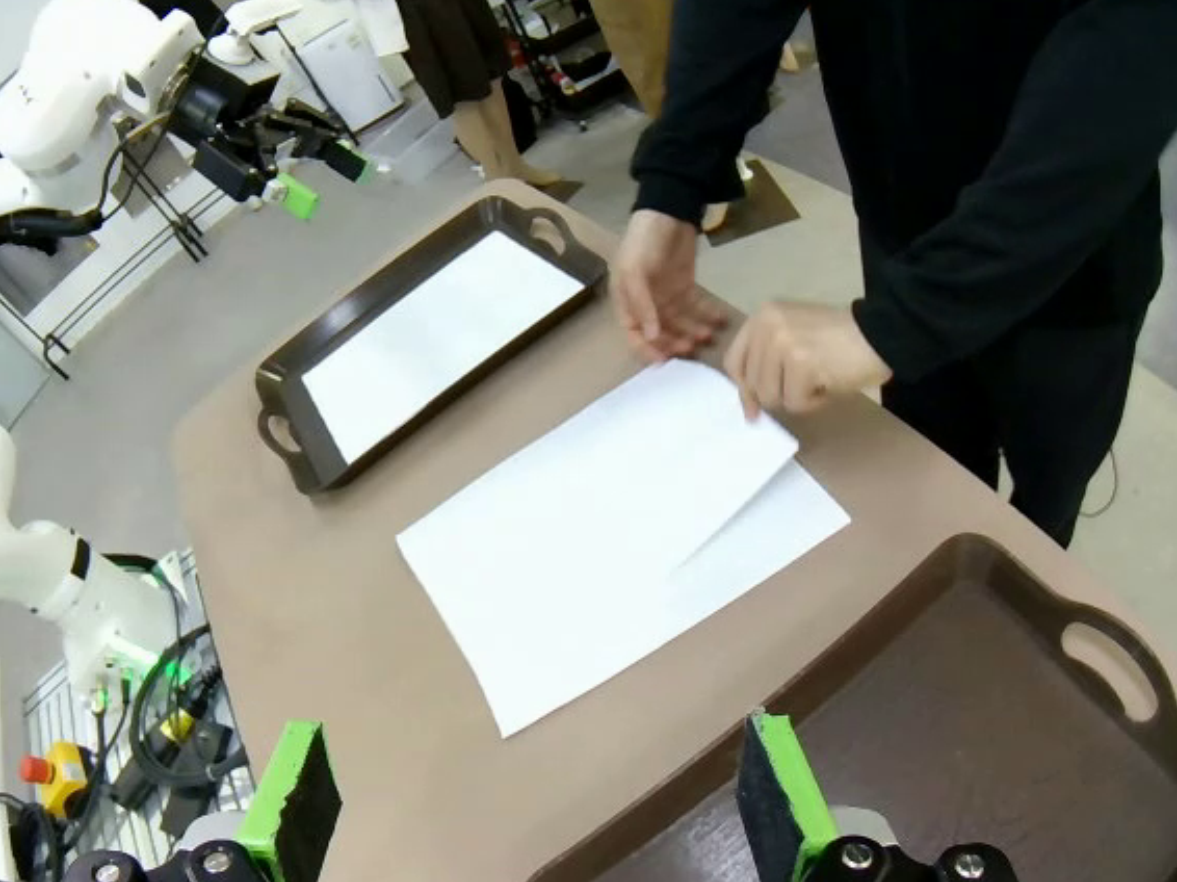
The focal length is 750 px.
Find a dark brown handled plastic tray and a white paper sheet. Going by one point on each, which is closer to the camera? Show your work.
Dark brown handled plastic tray: at (947, 718), depth ≈ 40.4 cm
White paper sheet: at (489, 296), depth ≈ 82.4 cm
Compare the depths: 40.4 < 82.4
Closer to the camera: dark brown handled plastic tray
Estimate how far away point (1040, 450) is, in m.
0.71
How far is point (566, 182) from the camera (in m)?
2.53
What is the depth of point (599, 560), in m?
0.58
